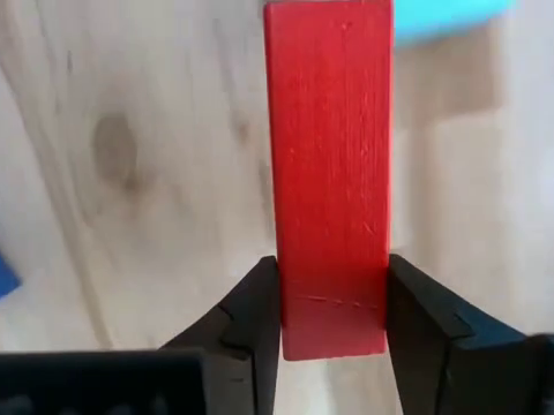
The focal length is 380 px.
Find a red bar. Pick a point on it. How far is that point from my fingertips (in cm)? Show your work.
Where the fingertips would meet: at (329, 272), depth ≈ 10.9 cm
Red bar: at (329, 161), depth ≈ 8.3 cm
Forward = object depth − fingertip depth = 8.3 − 10.9 = -2.6 cm
Right of the fingertips ≈ -0.2 cm
Down from the fingertips ≈ -2.9 cm
Straight-line distance = √(forward² + right² + down²) = √((-2.6)² + (-0.2)² + (-2.9)²) = 3.9 cm
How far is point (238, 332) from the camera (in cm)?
6.4
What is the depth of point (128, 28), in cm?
13.6
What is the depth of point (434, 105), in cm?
14.8
